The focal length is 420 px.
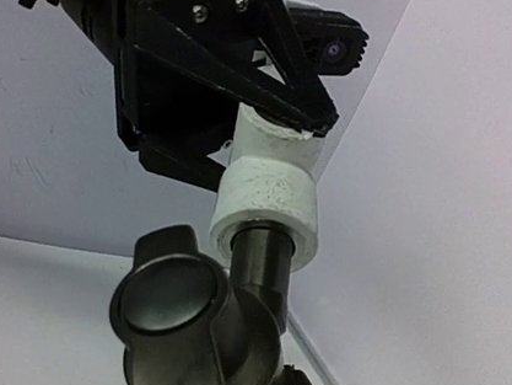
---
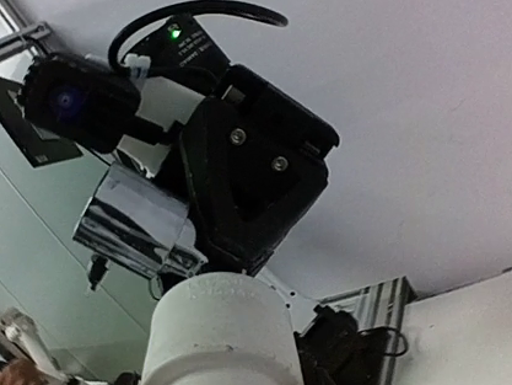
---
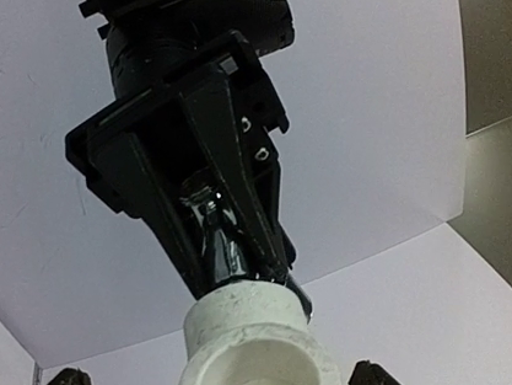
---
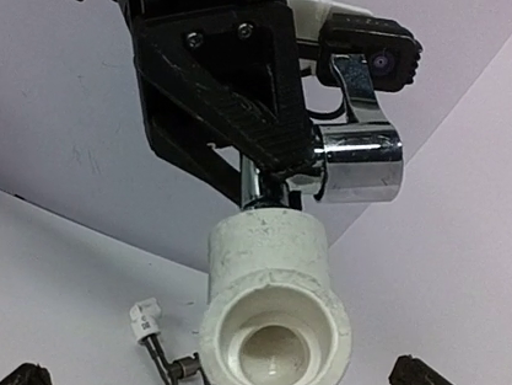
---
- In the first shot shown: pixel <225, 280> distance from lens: 7.5 centimeters
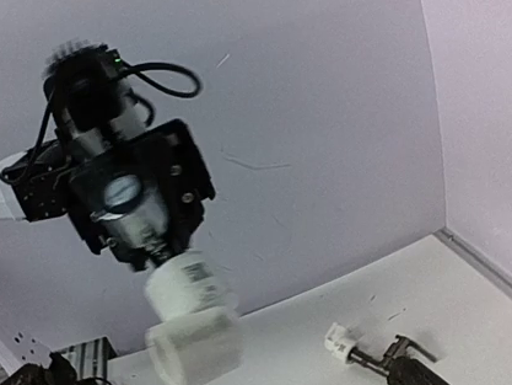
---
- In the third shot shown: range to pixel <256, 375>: 9.2 centimeters
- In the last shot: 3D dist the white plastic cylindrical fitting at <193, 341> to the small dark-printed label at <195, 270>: 3.6 centimeters
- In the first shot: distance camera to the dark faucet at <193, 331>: 6.8 centimeters
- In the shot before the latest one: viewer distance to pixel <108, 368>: 50.4 centimeters
